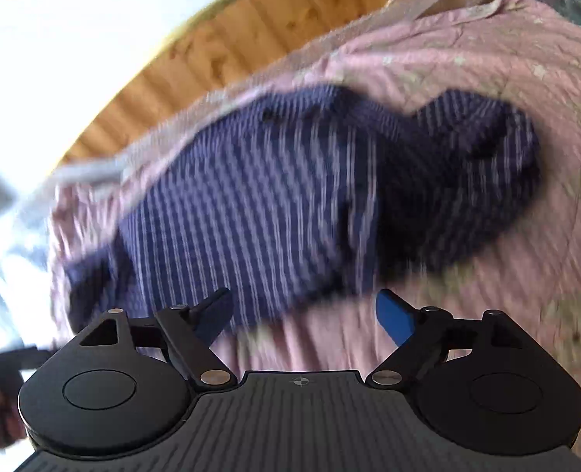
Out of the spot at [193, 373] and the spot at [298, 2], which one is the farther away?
The spot at [298, 2]
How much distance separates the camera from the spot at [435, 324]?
Approx. 81 mm
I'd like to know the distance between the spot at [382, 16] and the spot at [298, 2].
Approx. 157 mm
